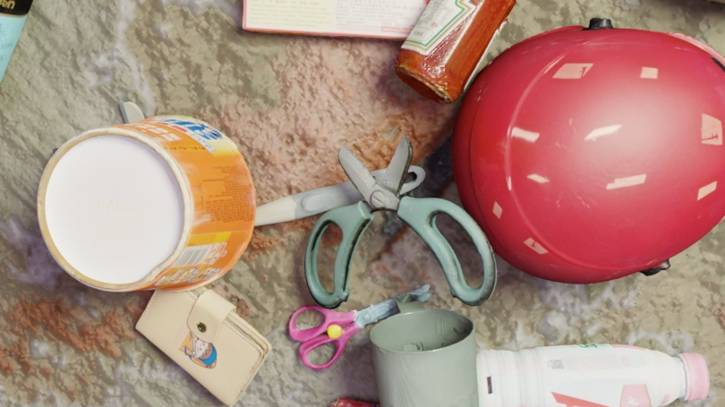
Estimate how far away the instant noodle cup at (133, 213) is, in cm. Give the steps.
Edges: (36, 205), (257, 205)
Physical size parallel to the image plane ≈ 17.3 cm
Size in pixels = 257 - 36 = 221 px
Focal length ≈ 820 px
Distance = focal length × physical size / size in pixels = 820 × 17.3 / 221 = 64.2 cm
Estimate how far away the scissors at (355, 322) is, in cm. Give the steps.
Edges: (288, 323), (430, 298)
Physical size parallel to the image plane ≈ 12.9 cm
Size in pixels = √((430 - 288)² + (323 - 298)²) = 144 px
Distance = focal length × physical size / size in pixels = 820 × 12.9 / 144 = 73.5 cm
